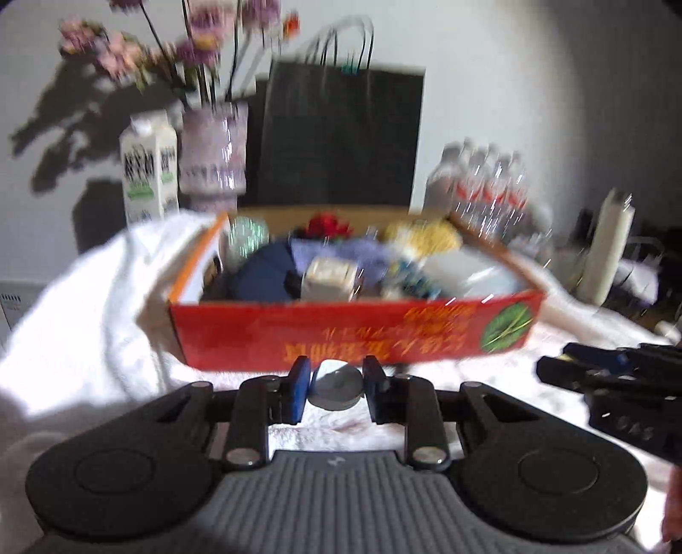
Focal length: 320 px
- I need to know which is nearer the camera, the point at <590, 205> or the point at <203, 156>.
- the point at <203, 156>
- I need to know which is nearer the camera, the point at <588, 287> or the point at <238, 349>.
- the point at <238, 349>
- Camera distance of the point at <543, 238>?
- 415 millimetres
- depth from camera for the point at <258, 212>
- 406 millimetres
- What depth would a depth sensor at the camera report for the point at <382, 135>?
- 463 millimetres
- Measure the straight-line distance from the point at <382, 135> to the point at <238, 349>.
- 396 millimetres
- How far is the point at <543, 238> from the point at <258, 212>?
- 422 millimetres
